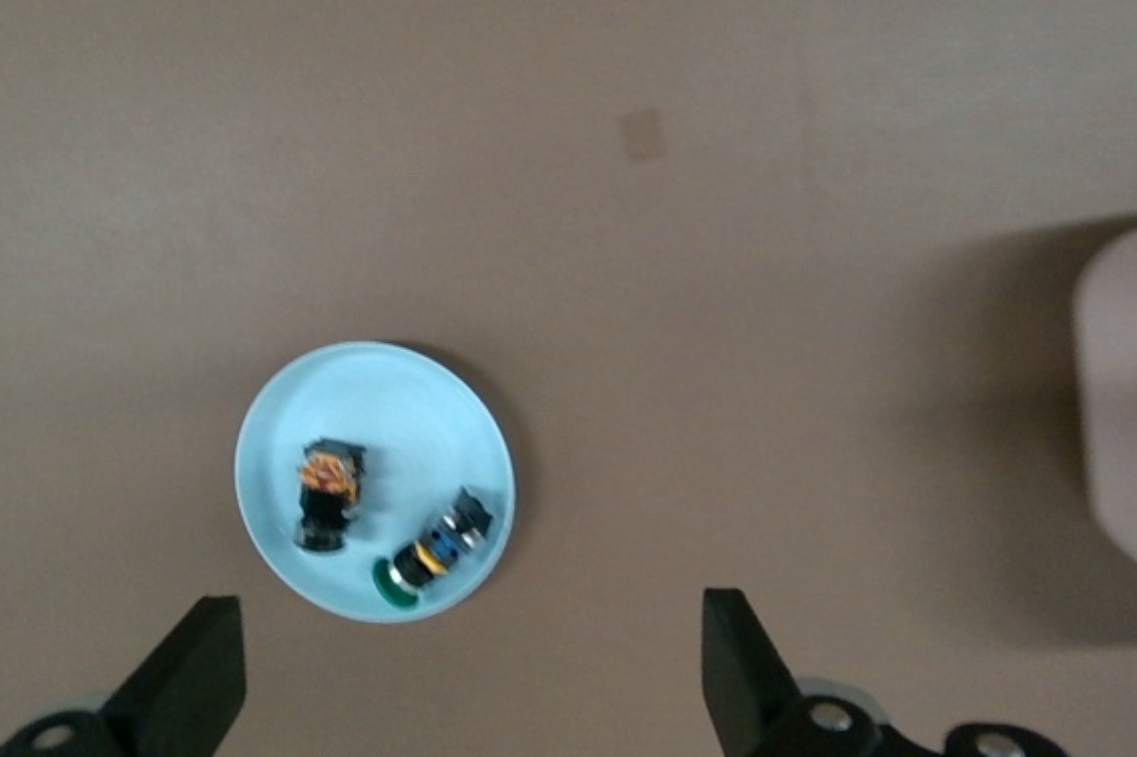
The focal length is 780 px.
Question: Tell me how wide the blue plate at (374,396) is. Reply in plain English.
Answer: Around 184 mm across.

Question: From this vantage point, how far off is the blue plate at (374,396)? Reply in plain English.
Answer: That's 505 mm.

